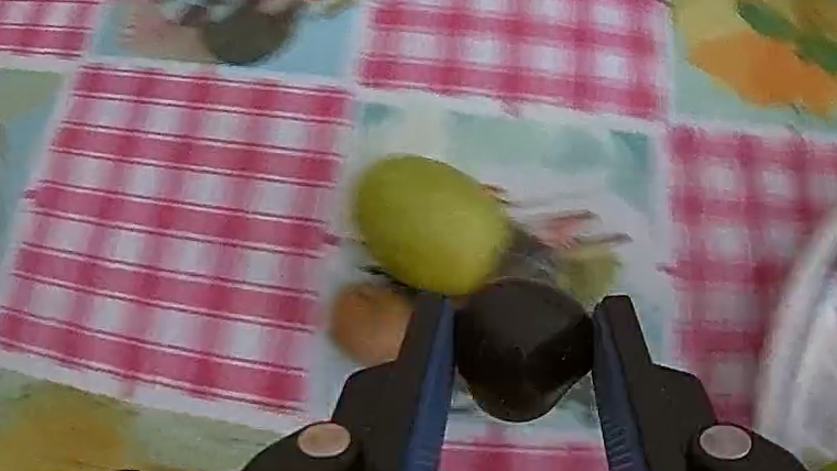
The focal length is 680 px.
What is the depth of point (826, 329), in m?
0.228
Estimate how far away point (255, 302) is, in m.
0.211
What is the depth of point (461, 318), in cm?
12.1
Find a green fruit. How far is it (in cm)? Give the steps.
Position in the image: (432, 227)
Edges: (356, 187), (498, 262)
Apparent span = sqrt((498 - 356)^2 + (262 - 187)^2) = 161 px
Real span ≈ 5.0 cm
Depth = focal length * real span / apparent span = 680 * 5.0 / 161 = 21.1 cm
